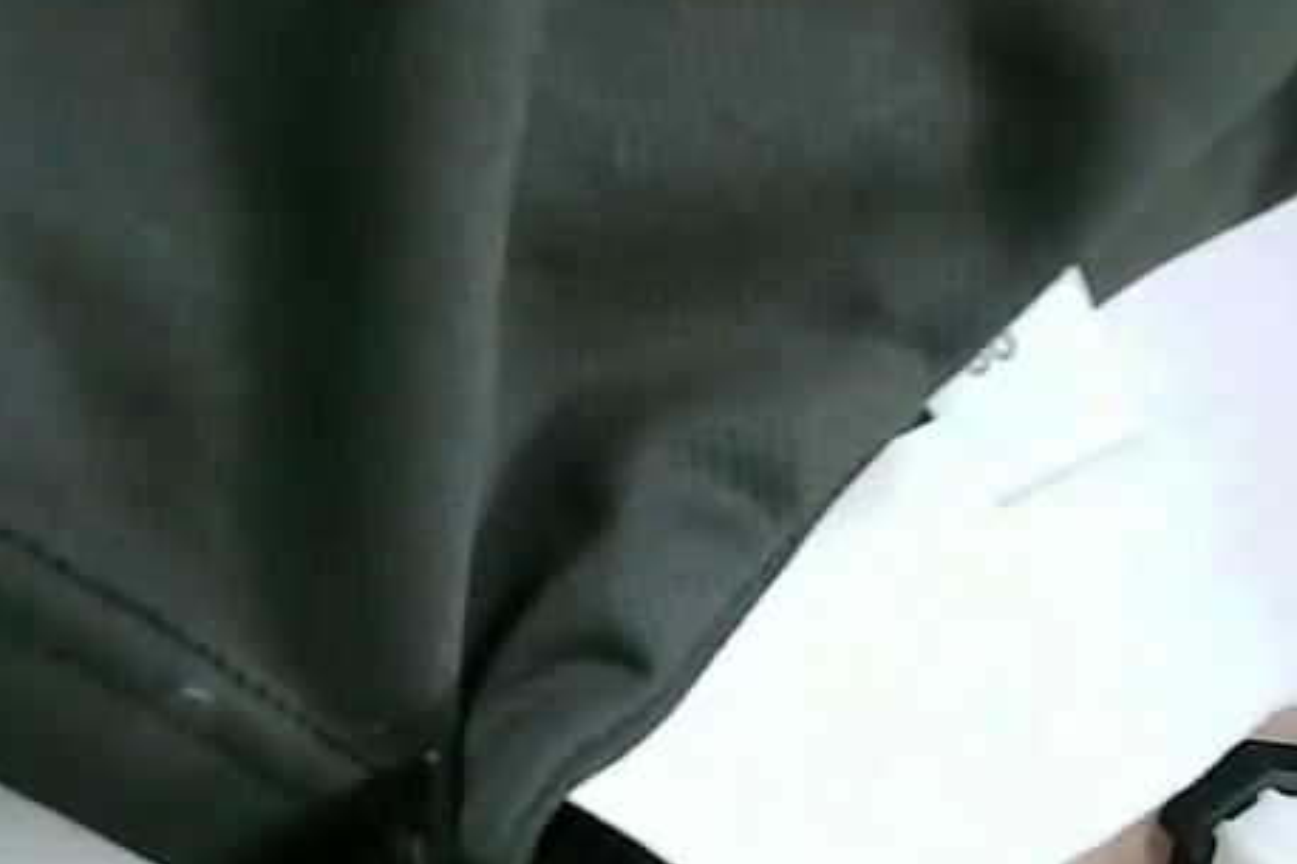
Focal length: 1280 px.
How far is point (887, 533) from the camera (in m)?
0.15
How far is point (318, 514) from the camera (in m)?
0.12
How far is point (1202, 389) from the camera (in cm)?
15.0
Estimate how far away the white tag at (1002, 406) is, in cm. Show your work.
Physical span ≈ 2.0 cm
Endpoints: (944, 438), (1109, 349)
Span in pixels = sqrt((1109 - 944)^2 + (438 - 349)^2) = 187 px
Depth = focal length * physical span / span in pixels = 1280 * 2.0 / 187 = 13.7 cm
